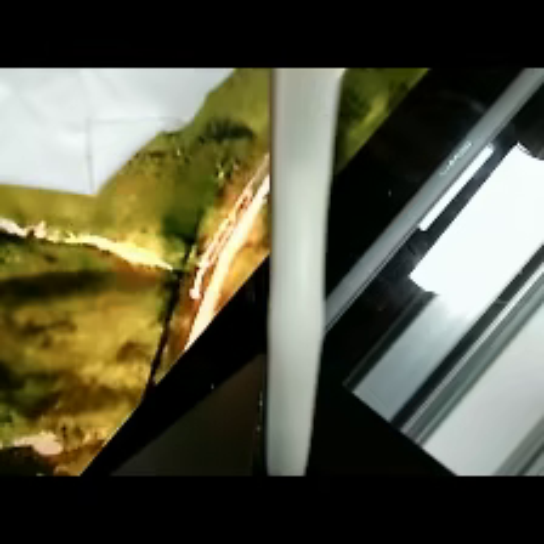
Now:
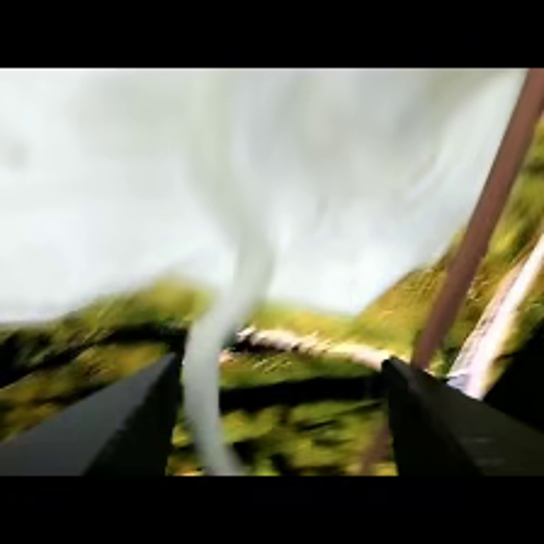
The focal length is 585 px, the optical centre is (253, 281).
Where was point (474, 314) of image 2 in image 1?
[220, 202]
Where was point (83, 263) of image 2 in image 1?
out of view
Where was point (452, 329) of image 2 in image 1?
[197, 218]
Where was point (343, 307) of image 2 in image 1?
[77, 193]
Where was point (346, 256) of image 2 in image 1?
[80, 132]
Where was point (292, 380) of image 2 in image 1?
[18, 277]
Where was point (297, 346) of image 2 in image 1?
[23, 238]
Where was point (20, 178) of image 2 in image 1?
out of view
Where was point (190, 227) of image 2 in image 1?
out of view
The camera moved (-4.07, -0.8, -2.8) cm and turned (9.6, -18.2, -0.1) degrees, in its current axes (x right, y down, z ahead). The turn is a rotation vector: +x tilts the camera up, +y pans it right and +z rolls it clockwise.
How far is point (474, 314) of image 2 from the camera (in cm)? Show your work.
Match in image 1: (220, 202)
Lens distortion: small
Without the rotation = (220, 202) rotated by (-9.6, 18.2, 0.1) degrees = (409, 300)
Parallax in x = 409 - 474 = -65 px
Pixels from centre = 409 - 253 = 156 px
Depth = (focal length · move right - pixels from centre · move ahead) / parallax = (585 · (-4.07) - 156 · (-2.8)) / (-65) = (-2380.95 - (-436.8)) / (-65) = -1944.15 / (-65) = 29.9 cm
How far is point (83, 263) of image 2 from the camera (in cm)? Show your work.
Match in image 1: out of view, so can't triangulate
Estimated depth ≈ 36.1 cm
